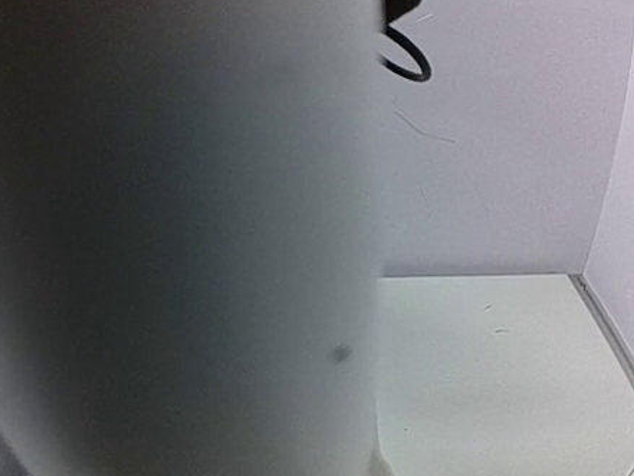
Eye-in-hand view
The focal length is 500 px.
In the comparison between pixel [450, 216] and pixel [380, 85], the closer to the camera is pixel [380, 85].
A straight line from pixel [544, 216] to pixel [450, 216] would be 19.0 centimeters long.
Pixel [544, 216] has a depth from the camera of 87.2 centimeters.
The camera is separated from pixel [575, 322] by 78.2 centimeters.
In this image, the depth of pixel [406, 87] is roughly 74.6 centimeters.
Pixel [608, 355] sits 70.9 centimeters from the camera.
